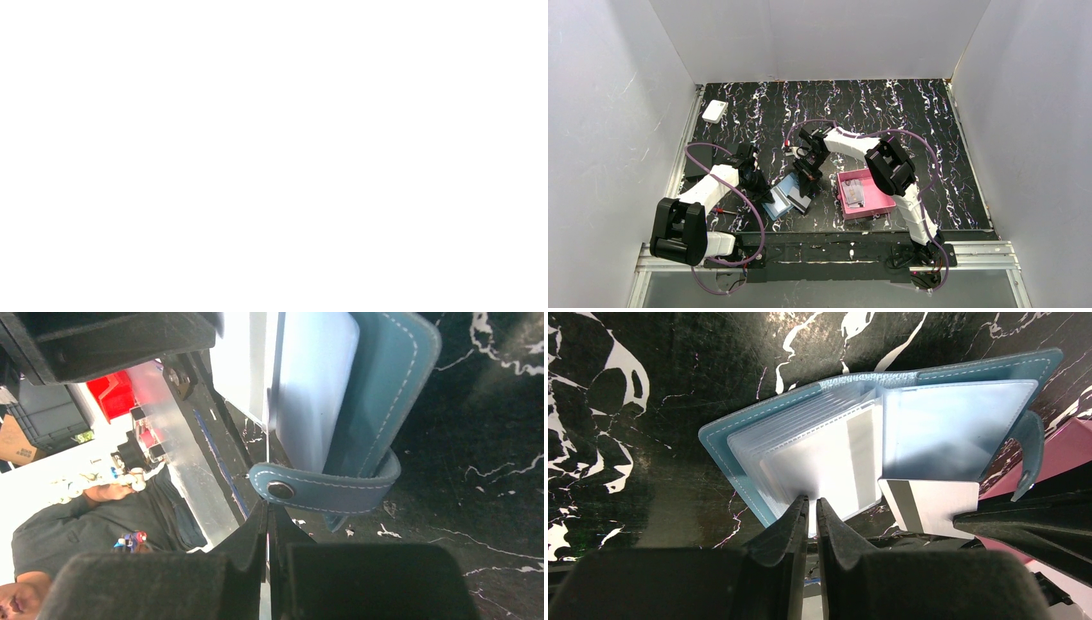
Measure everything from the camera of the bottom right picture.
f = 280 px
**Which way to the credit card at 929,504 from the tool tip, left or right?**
The answer is right.

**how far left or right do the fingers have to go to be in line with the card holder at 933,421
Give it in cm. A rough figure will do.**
It's 6 cm to the right.

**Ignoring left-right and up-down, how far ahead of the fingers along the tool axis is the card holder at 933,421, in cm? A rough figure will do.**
Something like 2 cm.

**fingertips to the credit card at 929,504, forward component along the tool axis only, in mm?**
About 16 mm.

